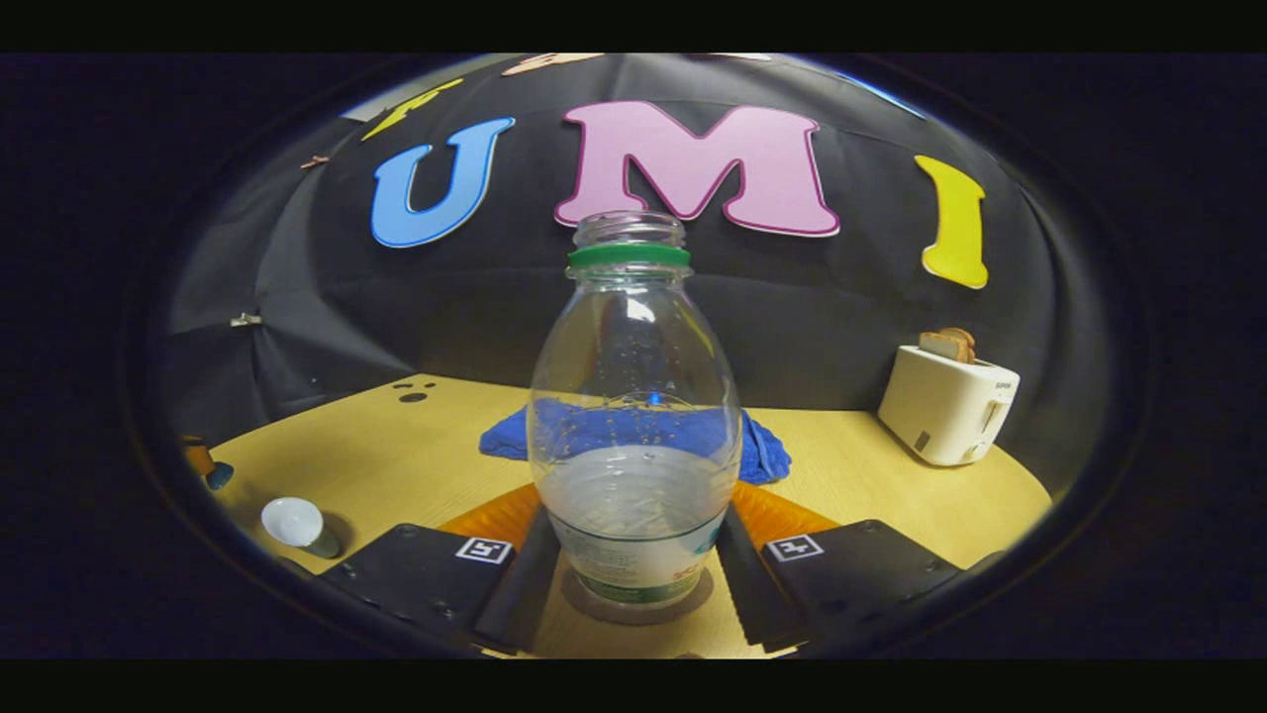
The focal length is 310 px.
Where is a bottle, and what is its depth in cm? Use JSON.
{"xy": [635, 437], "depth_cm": 7.8}
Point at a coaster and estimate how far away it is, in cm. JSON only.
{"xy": [697, 600], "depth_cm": 13.4}
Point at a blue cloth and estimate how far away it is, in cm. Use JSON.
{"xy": [697, 434], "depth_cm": 8.0}
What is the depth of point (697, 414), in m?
0.080
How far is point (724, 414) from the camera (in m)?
0.085
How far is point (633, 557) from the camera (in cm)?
8.1
